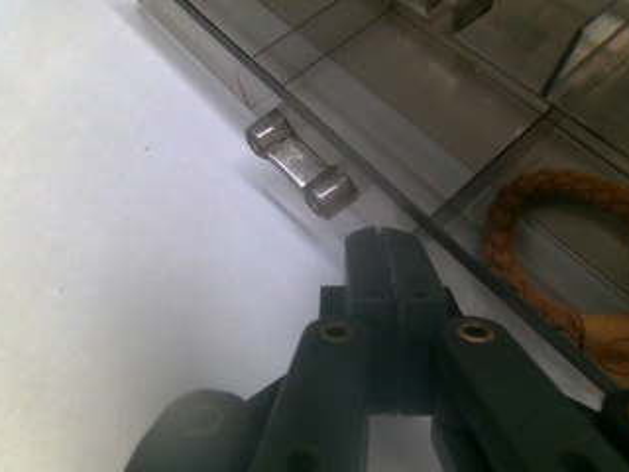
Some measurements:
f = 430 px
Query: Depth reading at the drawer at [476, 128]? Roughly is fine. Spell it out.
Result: Twelve centimetres.
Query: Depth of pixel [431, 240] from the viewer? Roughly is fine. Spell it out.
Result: Ten centimetres.
